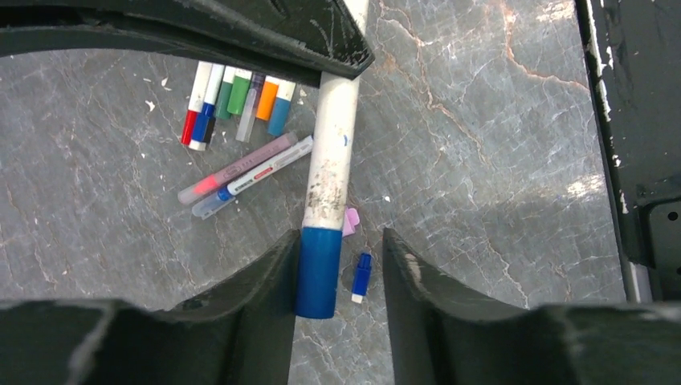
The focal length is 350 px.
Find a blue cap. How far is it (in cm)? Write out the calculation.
Location: (320, 240)
Edge pixels: (313, 317), (322, 229)
Size in pixels = √((322 - 313)² + (317 - 229)²) = 88 px
Physical size ≈ 3.0 cm
Depth = focal length · physical size / size in pixels = 350 · 3.0 / 88 = 11.9 cm
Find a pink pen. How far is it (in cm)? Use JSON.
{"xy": [216, 180], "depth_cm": 29.6}
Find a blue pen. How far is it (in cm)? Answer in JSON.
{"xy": [201, 132], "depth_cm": 29.0}
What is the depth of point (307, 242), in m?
0.121
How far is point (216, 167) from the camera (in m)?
0.308
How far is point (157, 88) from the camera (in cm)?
30.8
